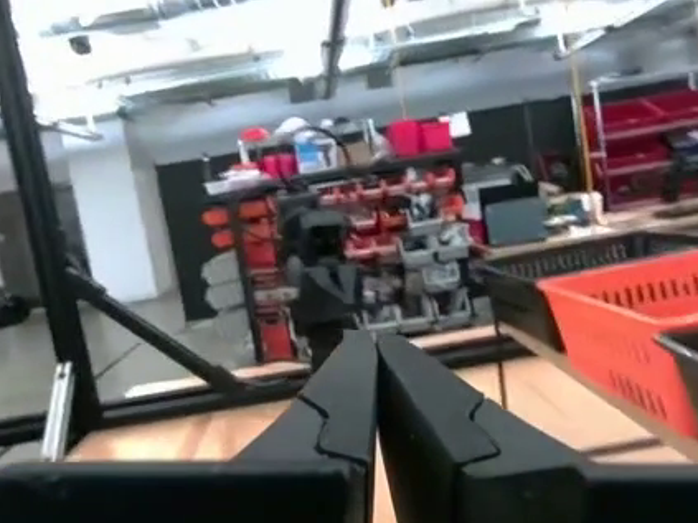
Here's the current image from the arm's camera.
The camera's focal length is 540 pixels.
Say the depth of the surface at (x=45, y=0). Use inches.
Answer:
127.5
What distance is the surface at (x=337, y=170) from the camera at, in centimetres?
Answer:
232.0
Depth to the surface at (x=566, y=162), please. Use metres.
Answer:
3.906
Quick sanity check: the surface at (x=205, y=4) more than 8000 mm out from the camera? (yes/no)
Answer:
No
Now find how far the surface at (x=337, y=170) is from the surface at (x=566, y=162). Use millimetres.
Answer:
2277
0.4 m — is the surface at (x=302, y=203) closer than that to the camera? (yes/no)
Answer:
No
